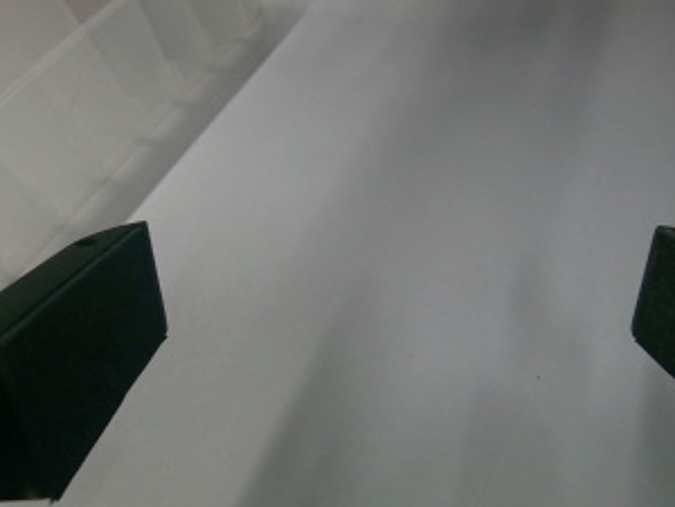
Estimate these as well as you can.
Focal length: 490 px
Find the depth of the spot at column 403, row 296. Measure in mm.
Approximately 144 mm.
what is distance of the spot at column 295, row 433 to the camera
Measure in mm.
Approximately 127 mm.
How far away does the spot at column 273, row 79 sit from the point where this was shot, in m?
Approximately 0.223 m.
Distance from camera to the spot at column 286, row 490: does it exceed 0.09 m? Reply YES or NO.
YES.
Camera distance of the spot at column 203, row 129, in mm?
Approximately 212 mm.
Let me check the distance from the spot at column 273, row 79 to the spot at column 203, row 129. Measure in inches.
Approximately 1.6 in.
